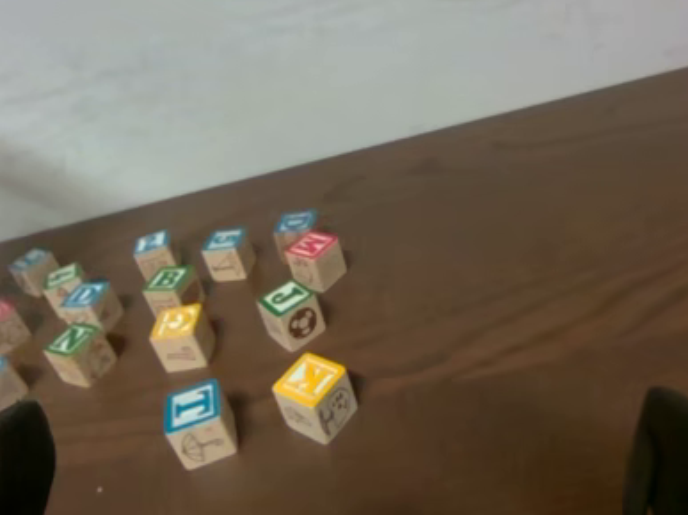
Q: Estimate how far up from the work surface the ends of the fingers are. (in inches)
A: The drop is 6.5 in.
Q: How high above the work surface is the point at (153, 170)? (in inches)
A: It's 1.4 in up.
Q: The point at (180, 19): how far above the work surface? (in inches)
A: Its height is 6.8 in.
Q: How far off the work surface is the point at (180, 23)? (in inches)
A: Its height is 6.7 in.
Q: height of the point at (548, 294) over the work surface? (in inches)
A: Its height is 0.0 in.
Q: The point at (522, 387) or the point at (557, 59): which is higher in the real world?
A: The point at (557, 59) is higher.
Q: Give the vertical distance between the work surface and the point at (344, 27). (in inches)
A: It's 4.9 in up.
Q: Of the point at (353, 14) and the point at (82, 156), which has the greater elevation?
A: The point at (353, 14) is higher.
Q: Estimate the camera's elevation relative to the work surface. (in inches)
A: The camera is at 9.5 in.
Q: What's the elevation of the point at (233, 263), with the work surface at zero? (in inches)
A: It's 0.6 in up.
